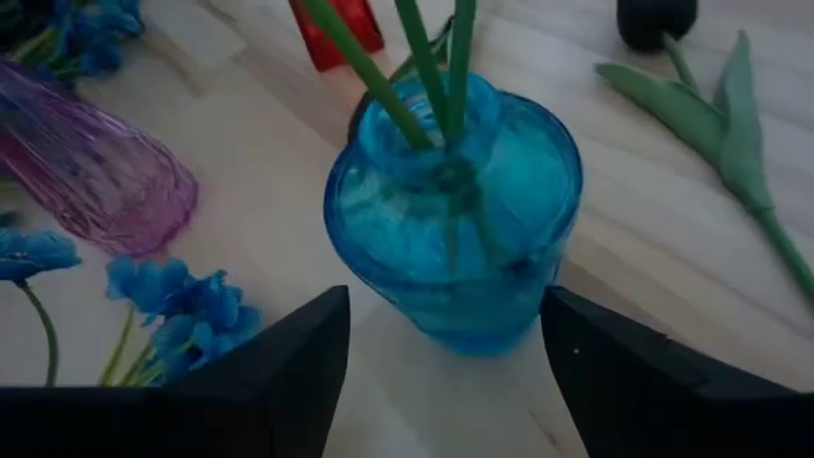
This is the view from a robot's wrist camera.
Prompt: Suppose an object were set at the exact midpoint of the dark bud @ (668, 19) and the ribbed pink vase. Would it show up left of the dark bud in the image?
Response: Yes

Prompt: A person stands across from the camera looking straight at it. To that person, is the ribbed pink vase on the left or right side of the dark bud?
Response: Right

Prompt: Would pulling the leaf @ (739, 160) to the left bring it closer to the centre of the photo?
Response: Yes

Prompt: If I push the leaf from its left side, will it move toward the centre or away from the centre of the photo?
Response: Away from the centre

Prompt: Scanning this photo from bottom to top, which of the ribbed pink vase or the dark bud do you reach last?
Response: The dark bud

